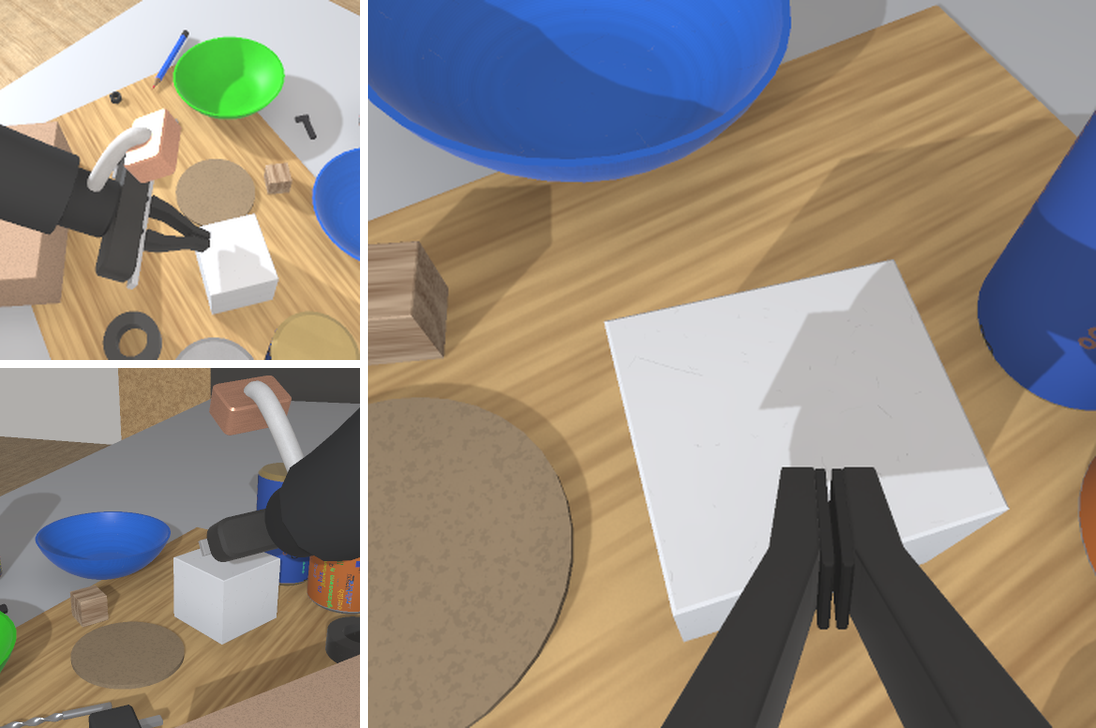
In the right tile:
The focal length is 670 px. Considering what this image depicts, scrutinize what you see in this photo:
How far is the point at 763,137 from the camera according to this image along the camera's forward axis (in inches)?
10.62

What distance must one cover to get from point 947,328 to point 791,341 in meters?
0.10

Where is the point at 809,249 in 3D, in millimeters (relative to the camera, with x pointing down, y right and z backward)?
(-42, 29, -245)

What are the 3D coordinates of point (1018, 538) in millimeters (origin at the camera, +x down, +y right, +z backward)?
(53, 89, -199)

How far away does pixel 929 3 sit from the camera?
31.7 cm

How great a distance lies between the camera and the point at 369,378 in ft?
0.71

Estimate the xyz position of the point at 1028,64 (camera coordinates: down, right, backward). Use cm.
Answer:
(-13.9, 13.8, -30.1)

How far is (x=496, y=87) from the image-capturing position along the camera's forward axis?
270mm

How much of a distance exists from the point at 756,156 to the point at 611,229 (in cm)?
6.6

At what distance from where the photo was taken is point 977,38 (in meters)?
0.31

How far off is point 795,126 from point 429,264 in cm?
14.8

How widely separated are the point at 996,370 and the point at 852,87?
0.14m

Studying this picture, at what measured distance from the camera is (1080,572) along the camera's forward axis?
0.640 feet

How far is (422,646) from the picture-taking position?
179 millimetres

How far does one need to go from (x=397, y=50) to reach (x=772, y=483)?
215mm

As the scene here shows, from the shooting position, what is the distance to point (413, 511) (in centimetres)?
19.5

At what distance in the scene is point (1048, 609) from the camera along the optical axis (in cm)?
19.0
